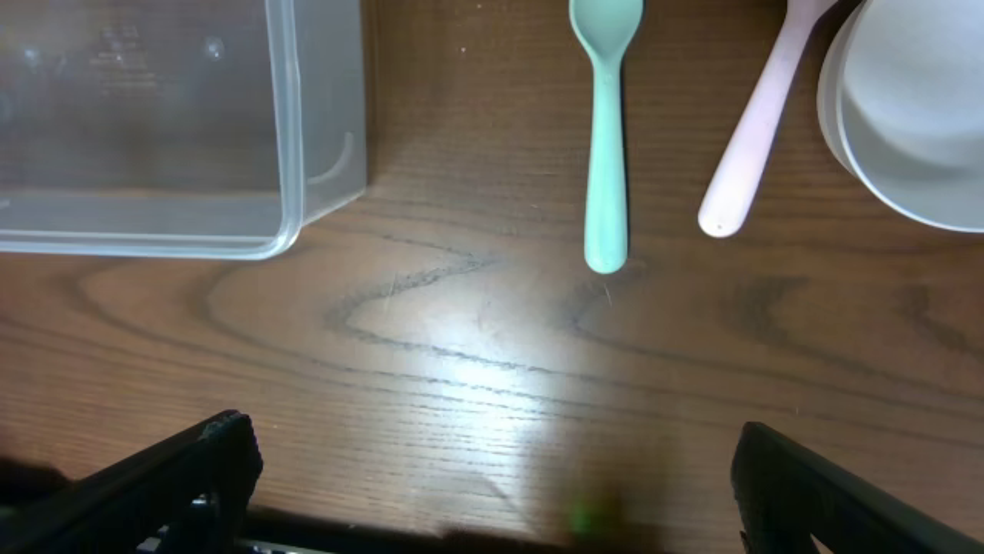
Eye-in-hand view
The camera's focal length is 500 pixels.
L/R of the mint spoon near 612,25 w.r.t. gripper: right
offset from gripper axis to the pink spoon near 729,199: right 11.7 centimeters; up 0.4 centimeters
end effector to the mint spoon near 612,25 axial: 18.3 centimeters
the mint spoon near 612,25 height off gripper centerline, wrist view: up 8.1 centimeters
